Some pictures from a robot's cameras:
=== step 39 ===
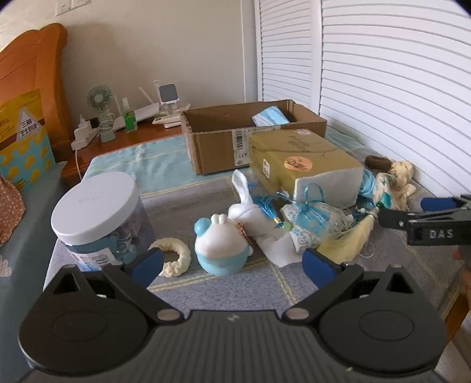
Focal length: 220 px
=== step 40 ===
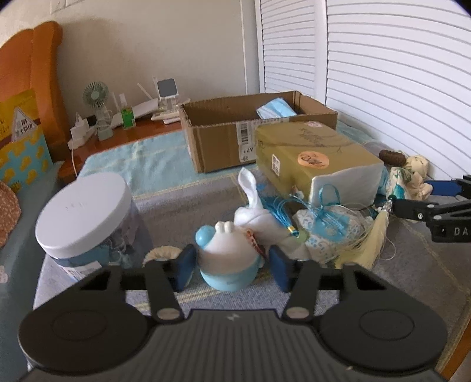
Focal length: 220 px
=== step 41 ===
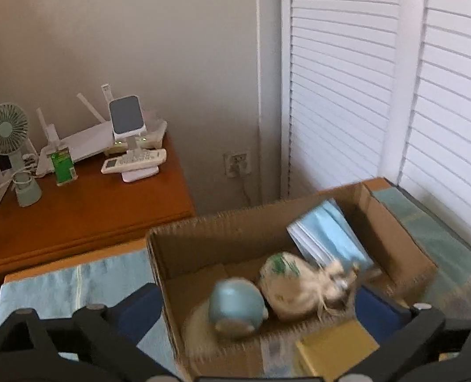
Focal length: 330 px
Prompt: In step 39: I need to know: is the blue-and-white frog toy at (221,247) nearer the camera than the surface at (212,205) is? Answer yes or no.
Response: Yes.

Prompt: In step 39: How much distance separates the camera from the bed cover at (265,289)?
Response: About 17.3 centimeters.

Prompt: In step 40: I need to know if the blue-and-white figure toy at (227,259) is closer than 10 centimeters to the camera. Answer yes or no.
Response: No.

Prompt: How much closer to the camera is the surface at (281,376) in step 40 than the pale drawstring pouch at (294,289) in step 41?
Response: 23.8 centimeters.

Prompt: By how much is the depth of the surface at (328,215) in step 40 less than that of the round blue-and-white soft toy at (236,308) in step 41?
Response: 7.0 centimeters.

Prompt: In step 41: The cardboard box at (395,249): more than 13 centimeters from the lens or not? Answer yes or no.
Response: Yes.

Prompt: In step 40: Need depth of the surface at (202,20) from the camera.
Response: About 69.3 centimeters.

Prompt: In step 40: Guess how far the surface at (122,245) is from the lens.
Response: About 15.8 centimeters.

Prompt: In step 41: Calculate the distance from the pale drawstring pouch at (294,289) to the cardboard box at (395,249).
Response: About 10.8 centimeters.

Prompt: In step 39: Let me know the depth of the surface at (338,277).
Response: About 7.8 centimeters.

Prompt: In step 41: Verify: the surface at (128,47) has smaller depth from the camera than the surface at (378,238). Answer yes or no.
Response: No.

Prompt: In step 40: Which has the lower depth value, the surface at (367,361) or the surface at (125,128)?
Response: The surface at (367,361).

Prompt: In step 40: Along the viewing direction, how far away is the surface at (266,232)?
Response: About 16.3 centimeters.

